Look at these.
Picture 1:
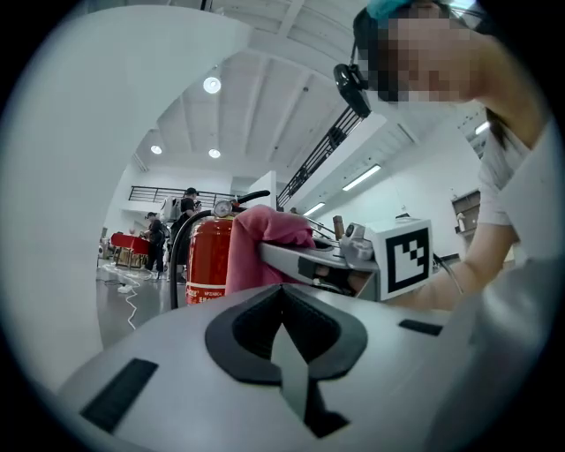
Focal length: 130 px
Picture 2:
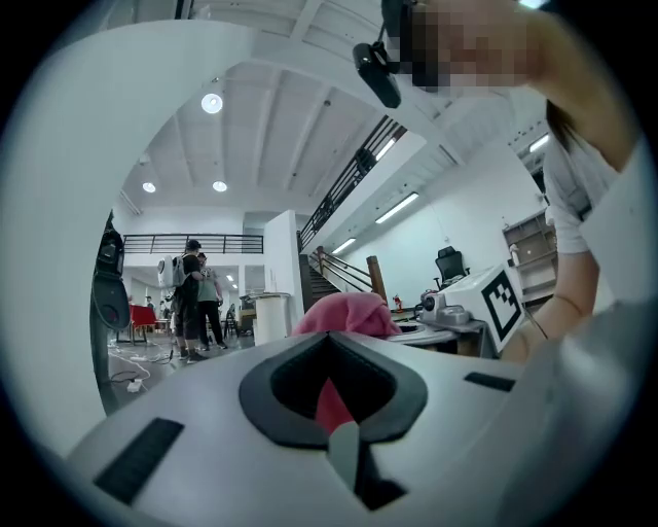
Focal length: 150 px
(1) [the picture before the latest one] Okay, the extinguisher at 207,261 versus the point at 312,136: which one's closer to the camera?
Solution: the extinguisher at 207,261
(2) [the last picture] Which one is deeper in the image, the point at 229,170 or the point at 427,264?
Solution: the point at 229,170
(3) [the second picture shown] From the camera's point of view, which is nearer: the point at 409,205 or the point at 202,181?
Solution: the point at 409,205
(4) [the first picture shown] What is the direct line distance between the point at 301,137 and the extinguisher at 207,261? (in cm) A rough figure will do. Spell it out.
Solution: seven hundred twelve centimetres
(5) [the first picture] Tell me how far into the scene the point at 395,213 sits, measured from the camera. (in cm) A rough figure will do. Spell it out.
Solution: two hundred fifty-six centimetres
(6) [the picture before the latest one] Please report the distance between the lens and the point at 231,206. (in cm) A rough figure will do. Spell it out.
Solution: twenty-six centimetres
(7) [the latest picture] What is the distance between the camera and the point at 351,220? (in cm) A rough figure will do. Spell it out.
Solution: three hundred seventy-seven centimetres
